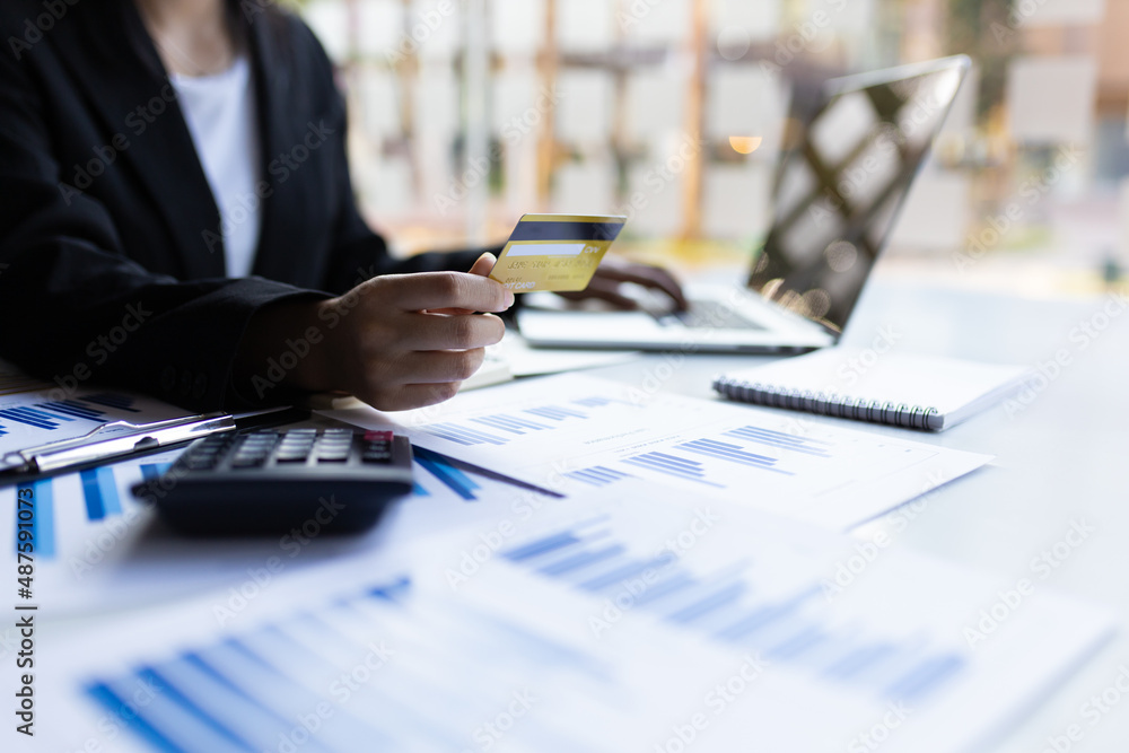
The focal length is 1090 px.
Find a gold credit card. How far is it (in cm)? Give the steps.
Position in the image: (556, 251)
Edge pixels: (490, 276), (626, 221)
Size in pixels = sqrt((626 - 490)^2 + (276 - 221)^2) = 147 px
True size ≈ 8.6 cm
Distance = focal length * true size / size in pixels = 1090 * 8.6 / 147 = 63.8 cm
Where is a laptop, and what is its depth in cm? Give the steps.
Position in the image: (802, 231)
Edge pixels: (558, 347), (968, 69)
Size in pixels = sqrt((968 - 558)^2 + (347 - 69)^2) = 495 px
True size ≈ 41.0 cm
Distance = focal length * true size / size in pixels = 1090 * 41.0 / 495 = 90.3 cm
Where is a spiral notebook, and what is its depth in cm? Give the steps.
Position in the image: (876, 386)
Edge pixels: (714, 384), (1018, 388)
Size in pixels = sqrt((1018 - 714)^2 + (388 - 384)^2) = 304 px
True size ≈ 19.3 cm
Distance = focal length * true size / size in pixels = 1090 * 19.3 / 304 = 69.2 cm
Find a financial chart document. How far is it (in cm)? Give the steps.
Position in the image: (680, 447)
Edge pixels: (341, 411), (987, 461)
Size in pixels = sqrt((987 - 341)^2 + (461 - 411)^2) = 648 px
True size ≈ 34.7 cm
Distance = focal length * true size / size in pixels = 1090 * 34.7 / 648 = 58.4 cm
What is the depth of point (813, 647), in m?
0.404
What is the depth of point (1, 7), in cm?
88.9
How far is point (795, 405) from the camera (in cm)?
66.5
